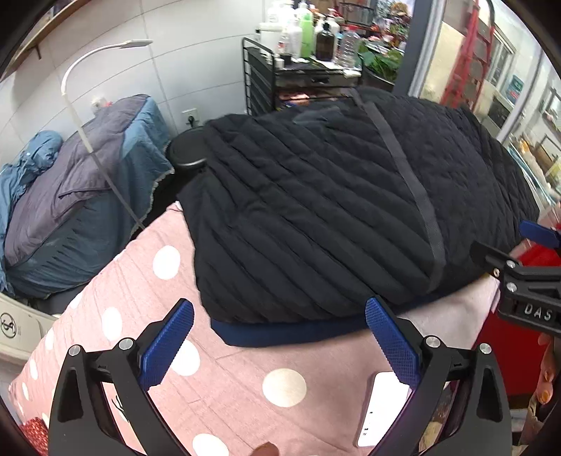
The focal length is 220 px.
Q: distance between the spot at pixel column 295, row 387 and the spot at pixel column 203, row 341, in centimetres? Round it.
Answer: about 17 centimetres
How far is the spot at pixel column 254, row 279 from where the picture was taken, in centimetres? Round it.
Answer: about 18 centimetres
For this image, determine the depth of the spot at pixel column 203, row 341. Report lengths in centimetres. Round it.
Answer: about 32 centimetres
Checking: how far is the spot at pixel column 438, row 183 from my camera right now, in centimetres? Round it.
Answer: about 17 centimetres
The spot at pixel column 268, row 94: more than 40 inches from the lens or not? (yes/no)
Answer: no
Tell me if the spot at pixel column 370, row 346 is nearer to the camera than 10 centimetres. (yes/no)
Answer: no
